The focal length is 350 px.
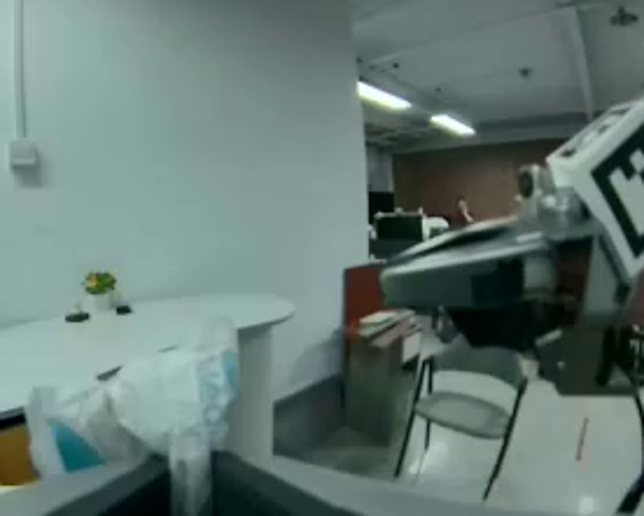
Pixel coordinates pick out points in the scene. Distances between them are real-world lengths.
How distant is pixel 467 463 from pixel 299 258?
1.540 m

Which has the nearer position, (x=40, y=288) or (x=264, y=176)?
(x=40, y=288)

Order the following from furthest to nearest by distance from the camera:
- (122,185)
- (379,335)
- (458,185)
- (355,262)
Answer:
1. (458,185)
2. (355,262)
3. (379,335)
4. (122,185)

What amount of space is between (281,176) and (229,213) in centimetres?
39.2

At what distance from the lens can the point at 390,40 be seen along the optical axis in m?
3.098

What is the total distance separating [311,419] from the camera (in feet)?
6.958

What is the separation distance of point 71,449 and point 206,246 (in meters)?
1.444

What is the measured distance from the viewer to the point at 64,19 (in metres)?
0.915

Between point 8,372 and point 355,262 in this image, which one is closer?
point 8,372

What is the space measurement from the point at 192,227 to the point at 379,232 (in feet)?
9.320

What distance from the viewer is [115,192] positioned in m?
1.120

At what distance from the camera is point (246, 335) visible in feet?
3.683

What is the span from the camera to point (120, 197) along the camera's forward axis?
1.135m

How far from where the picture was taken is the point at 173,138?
1.309 m

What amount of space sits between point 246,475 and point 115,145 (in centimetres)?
134.2

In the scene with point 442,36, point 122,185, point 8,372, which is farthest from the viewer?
point 442,36

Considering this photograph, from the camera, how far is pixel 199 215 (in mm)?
1424

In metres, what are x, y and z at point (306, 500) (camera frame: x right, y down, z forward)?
(0.000, 0.056, 0.075)

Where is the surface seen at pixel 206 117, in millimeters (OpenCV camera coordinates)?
(-466, -623, 1435)

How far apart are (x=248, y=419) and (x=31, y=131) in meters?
1.272

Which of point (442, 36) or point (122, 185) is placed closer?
point (122, 185)

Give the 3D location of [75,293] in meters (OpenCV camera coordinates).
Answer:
(-0.840, 0.119, 1.010)

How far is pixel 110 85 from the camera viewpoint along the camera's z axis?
108.1 centimetres
